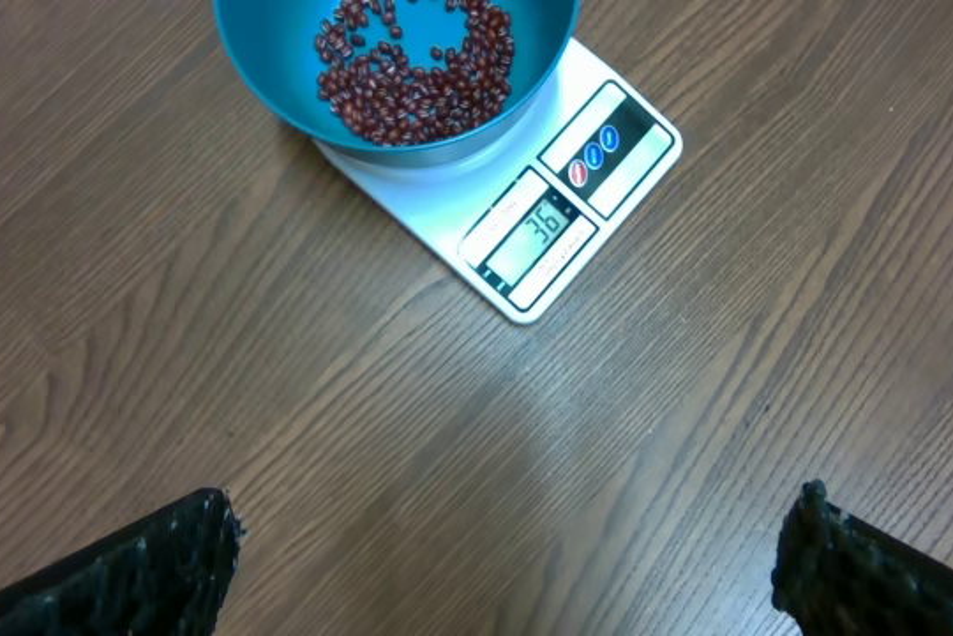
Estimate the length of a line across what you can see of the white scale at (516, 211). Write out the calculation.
Actual size ≈ 15.2 cm
Edges: (422, 240), (588, 50)
Size in the image = √((588 − 422)² + (240 − 50)²) = 252 px
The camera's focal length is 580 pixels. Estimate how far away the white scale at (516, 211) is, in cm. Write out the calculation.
Distance from the camera = focal length × actual size / size in the image = 580 × 15.2 / 252 = 35.0 cm
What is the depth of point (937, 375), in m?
0.34
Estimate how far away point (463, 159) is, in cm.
31.3
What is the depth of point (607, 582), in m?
0.32
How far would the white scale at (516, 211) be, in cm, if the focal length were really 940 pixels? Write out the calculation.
Distance from the camera = focal length × actual size / size in the image = 940 × 15.2 / 252 = 56.7 cm
